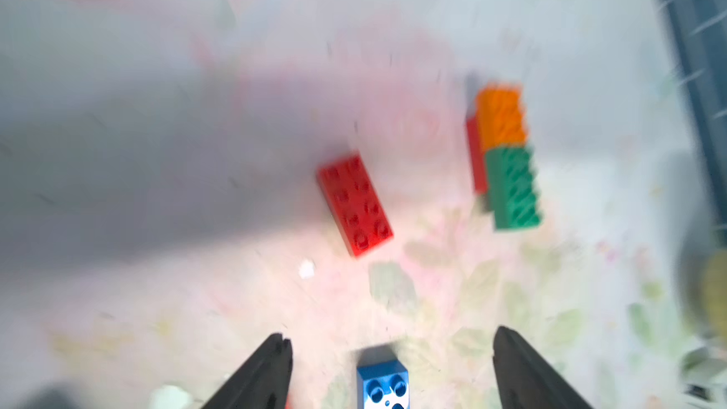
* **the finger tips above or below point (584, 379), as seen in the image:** Above.
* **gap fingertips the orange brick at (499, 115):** 17cm.
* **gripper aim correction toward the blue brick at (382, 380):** Left 1cm, down 10cm.
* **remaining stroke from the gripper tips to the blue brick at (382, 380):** 4cm.
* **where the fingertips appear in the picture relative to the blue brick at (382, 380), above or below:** Above.
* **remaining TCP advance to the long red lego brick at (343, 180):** 10cm.
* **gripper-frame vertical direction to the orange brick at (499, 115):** Up.
